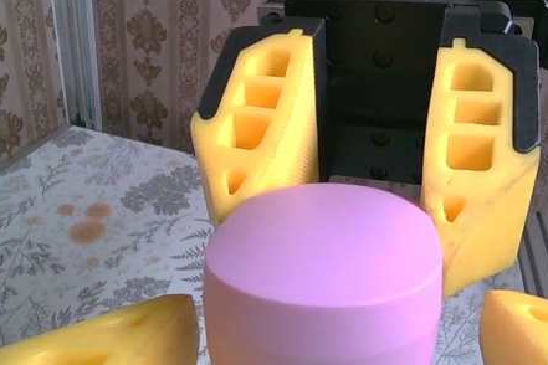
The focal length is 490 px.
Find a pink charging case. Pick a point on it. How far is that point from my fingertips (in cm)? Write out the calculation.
Where the fingertips would meet: pixel (339, 314), depth ≈ 9.4 cm
Pink charging case: pixel (323, 304), depth ≈ 6.2 cm
Forward = object depth - fingertip depth = 6.2 - 9.4 = -3.2 cm
Right of the fingertips ≈ -0.3 cm
Down from the fingertips ≈ -1.3 cm
Distance = sqrt(forward^2 + right^2 + down^2) = sqrt((-3.2)^2 + (-0.3)^2 + (-1.3)^2) = 3.5 cm
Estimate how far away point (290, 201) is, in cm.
9.0
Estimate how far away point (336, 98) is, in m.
0.169
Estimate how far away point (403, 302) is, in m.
0.066
